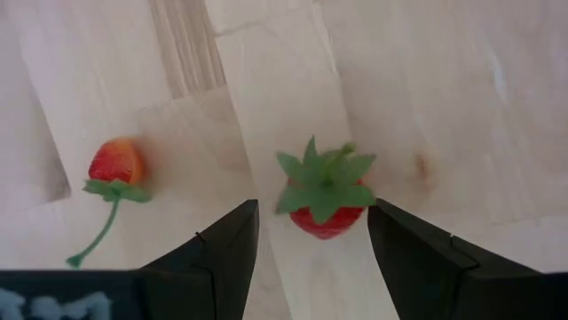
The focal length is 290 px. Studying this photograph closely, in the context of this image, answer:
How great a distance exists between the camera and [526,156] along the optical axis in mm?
115

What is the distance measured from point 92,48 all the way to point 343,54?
0.113 metres

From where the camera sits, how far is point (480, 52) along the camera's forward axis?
0.111 metres

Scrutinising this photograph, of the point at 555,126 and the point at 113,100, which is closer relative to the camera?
the point at 555,126

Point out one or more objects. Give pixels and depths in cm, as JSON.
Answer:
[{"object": "green stem", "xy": [113, 212], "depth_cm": 14.2}]

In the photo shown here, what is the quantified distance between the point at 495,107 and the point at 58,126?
0.197 meters

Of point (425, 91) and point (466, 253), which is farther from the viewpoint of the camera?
point (425, 91)

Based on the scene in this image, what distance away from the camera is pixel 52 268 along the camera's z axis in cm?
15.1

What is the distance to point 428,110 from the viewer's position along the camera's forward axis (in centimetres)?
11.7

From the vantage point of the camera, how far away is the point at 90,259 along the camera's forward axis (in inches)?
5.83

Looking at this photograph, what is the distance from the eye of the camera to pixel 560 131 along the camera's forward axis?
0.112 m

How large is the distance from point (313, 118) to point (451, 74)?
0.189 ft

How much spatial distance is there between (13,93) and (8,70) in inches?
0.43

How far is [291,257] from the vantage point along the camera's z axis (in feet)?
0.440

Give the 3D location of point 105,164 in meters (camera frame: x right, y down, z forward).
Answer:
(-0.076, 0.001, 0.120)

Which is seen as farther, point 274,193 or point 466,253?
point 274,193

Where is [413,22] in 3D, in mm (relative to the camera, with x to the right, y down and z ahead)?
(51, -55, 112)

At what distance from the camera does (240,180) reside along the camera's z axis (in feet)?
0.431
